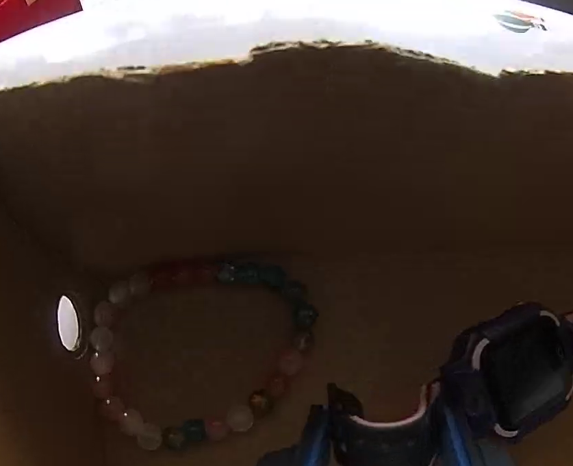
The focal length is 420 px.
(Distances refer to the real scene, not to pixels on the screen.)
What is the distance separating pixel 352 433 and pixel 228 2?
257mm

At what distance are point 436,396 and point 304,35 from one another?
21.0 cm

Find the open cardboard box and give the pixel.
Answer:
(379, 166)

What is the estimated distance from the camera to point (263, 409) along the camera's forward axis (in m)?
0.151

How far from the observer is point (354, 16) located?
243 millimetres

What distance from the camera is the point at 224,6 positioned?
244 mm

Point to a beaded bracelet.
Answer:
(104, 337)

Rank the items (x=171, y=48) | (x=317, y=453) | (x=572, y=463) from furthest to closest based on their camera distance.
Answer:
(x=171, y=48) > (x=572, y=463) > (x=317, y=453)

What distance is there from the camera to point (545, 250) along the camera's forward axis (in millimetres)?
177

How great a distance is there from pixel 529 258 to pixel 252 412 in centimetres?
14.4

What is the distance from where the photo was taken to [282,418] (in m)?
0.152

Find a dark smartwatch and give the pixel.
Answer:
(521, 362)

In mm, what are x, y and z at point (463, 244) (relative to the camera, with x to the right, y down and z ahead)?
(76, 4, 172)

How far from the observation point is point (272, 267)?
0.557ft

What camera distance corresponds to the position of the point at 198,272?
16.6cm

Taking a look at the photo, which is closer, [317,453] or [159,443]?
[317,453]

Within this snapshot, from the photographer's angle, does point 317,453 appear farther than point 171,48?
No

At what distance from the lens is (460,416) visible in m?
0.096

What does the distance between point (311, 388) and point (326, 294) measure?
38mm

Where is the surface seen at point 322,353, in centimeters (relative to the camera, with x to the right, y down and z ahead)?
(1.4, 4.7, 16.1)
